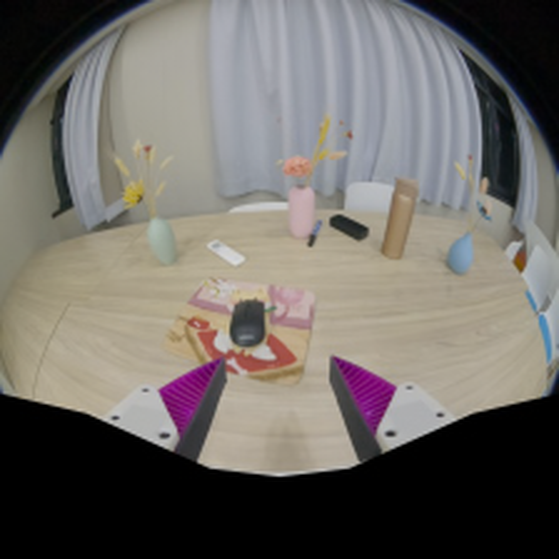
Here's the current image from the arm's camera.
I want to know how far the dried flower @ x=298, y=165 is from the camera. About 0.445 m.
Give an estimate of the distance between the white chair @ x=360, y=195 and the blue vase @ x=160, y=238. About 0.987 m.
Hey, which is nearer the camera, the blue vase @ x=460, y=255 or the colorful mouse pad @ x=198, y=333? The colorful mouse pad.
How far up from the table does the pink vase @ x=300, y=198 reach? About 0.143 m.
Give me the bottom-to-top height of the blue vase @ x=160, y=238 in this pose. About 0.132 m.
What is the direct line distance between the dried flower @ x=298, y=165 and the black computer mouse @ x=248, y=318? About 0.344 m.
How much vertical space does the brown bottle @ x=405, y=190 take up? About 0.209 m.
